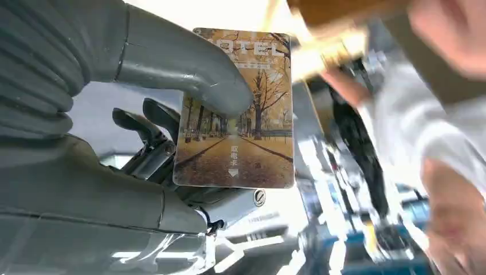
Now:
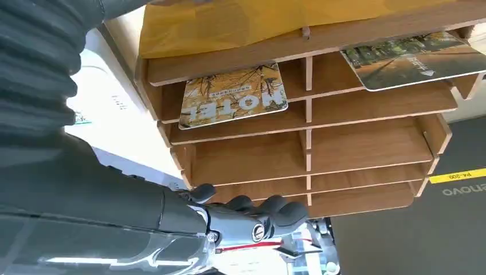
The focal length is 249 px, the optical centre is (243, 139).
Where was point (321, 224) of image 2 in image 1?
[339, 140]
